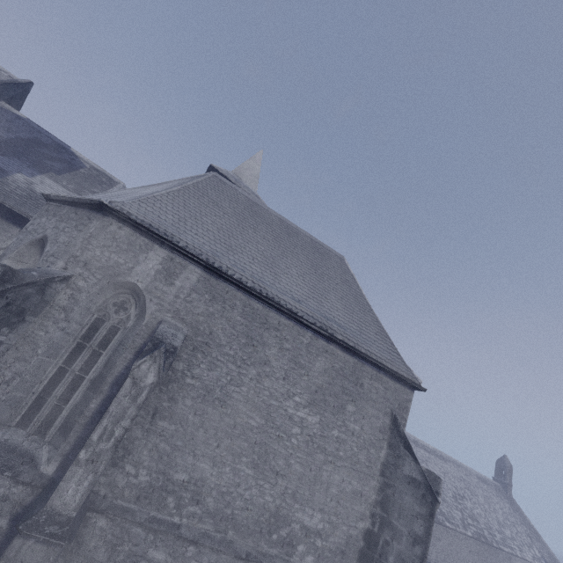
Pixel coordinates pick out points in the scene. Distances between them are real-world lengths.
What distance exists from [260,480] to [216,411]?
193cm

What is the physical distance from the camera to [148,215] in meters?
7.43

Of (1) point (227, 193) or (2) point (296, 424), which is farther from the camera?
(1) point (227, 193)

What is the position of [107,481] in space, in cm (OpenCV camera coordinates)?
(-350, 403, 567)

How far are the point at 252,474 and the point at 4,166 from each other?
13.7m

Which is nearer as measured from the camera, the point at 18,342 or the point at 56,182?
the point at 18,342

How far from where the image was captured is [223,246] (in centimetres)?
836

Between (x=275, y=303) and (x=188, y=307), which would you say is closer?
(x=188, y=307)

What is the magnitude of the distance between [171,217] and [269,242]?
349cm

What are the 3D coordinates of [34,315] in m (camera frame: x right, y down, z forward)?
(-5.09, 0.70, 5.80)

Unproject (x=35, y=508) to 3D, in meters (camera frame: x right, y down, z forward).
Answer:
(-3.91, 3.62, 4.48)

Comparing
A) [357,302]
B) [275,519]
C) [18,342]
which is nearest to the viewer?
[18,342]

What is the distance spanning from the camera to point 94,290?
6.39 meters

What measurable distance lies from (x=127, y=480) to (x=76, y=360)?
275cm

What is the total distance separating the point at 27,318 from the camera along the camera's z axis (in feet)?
18.7

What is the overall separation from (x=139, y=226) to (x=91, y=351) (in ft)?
10.1

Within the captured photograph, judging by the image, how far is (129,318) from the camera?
6738 mm

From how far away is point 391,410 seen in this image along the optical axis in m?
8.25

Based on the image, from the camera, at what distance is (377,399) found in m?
8.17

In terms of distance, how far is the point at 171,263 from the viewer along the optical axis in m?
7.12

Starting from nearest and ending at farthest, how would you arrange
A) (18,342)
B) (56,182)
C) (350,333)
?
1. (18,342)
2. (350,333)
3. (56,182)

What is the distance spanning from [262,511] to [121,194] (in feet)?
30.4

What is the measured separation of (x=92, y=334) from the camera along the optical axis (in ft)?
21.1
